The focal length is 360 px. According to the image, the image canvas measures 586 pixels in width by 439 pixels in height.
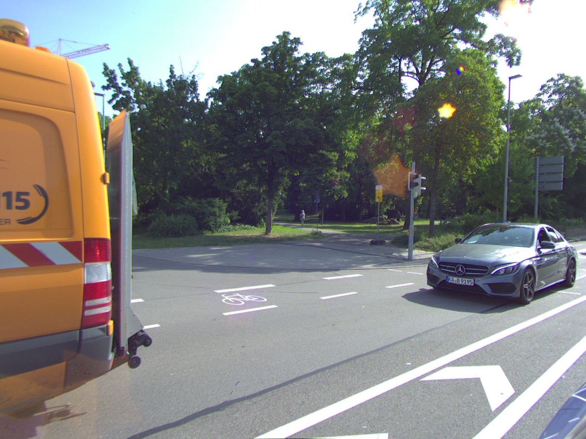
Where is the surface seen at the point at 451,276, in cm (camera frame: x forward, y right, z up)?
(696, 301, -104)

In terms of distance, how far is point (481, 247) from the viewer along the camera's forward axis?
282 inches

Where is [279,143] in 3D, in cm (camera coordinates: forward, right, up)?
(1785, -69, 359)

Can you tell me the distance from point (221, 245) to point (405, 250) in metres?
8.55

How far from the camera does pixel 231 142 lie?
70.3ft

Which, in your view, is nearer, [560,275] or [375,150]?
[560,275]

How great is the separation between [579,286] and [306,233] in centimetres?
1727

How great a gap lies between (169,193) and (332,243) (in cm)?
1363

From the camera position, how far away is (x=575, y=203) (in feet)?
127

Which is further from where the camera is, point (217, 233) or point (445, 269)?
point (217, 233)

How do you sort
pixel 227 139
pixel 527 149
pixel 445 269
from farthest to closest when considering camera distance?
pixel 527 149
pixel 227 139
pixel 445 269

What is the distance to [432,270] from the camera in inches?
292

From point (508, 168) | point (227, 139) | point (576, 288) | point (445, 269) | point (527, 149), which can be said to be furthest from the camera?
point (527, 149)

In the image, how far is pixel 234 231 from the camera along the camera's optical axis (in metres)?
23.5

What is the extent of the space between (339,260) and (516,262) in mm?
6280

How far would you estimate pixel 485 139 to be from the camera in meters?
16.9

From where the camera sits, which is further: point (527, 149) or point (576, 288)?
point (527, 149)

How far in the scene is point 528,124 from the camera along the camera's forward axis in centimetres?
2410

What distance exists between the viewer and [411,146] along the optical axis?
61.0ft

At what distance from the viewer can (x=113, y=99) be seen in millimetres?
2625

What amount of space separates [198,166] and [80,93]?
944 inches

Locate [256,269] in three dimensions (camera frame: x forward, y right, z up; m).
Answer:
(10.41, -1.06, -1.38)

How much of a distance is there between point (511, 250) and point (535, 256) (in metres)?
0.45
